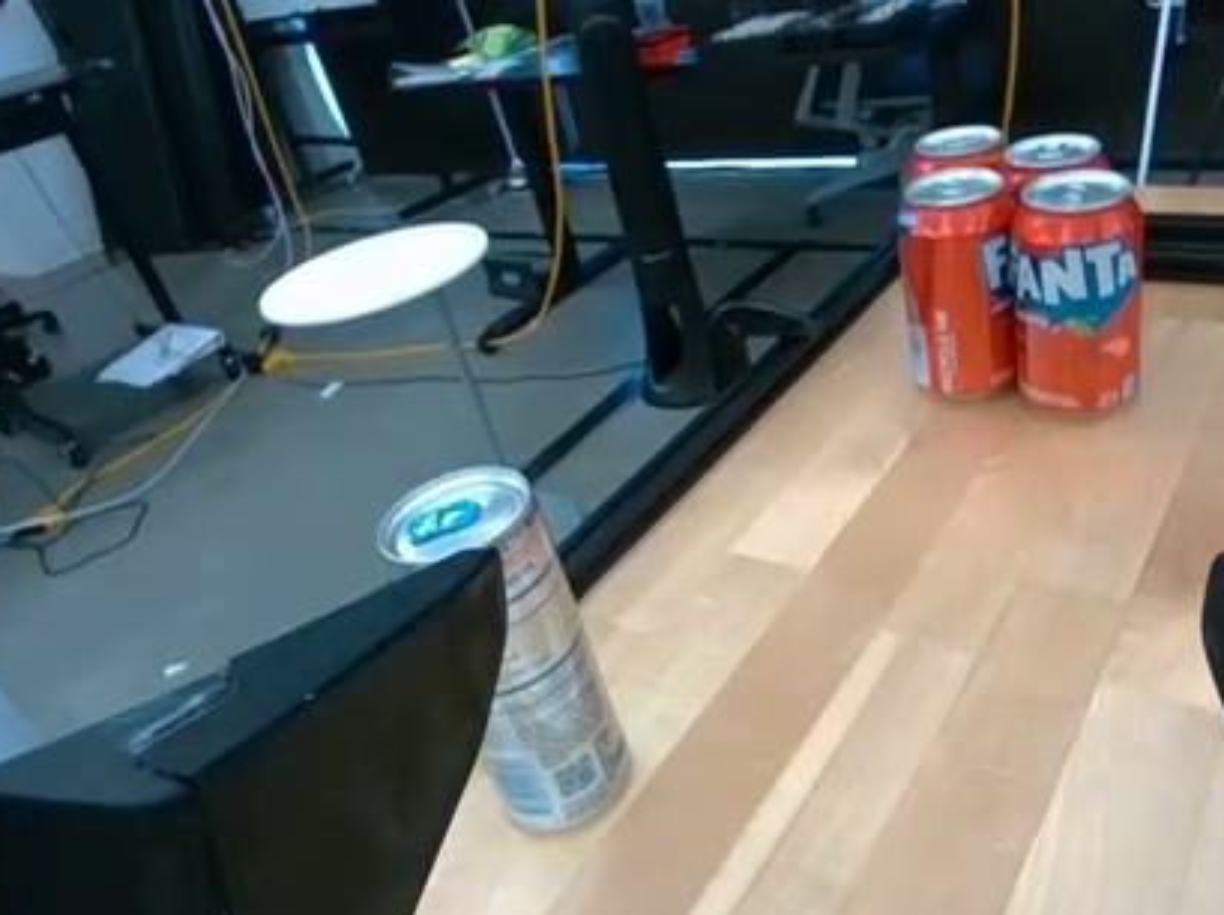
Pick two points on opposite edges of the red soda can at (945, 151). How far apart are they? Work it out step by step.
True size: about 5.4 cm
Endpoints: (913, 156), (1002, 144)
Size in the image = sqrt((1002 - 913)^2 + (156 - 144)^2) = 90 px
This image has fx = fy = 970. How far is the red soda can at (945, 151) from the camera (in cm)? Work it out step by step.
Distance = focal length * true size / size in the image = 970 * 5.4 / 90 = 58.2 cm
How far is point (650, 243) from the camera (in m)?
2.555
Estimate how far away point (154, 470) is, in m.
2.980
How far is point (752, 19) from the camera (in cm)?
261.2
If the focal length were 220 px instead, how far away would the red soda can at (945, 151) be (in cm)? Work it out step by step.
Distance = focal length * true size / size in the image = 220 * 5.4 / 90 = 13.2 cm
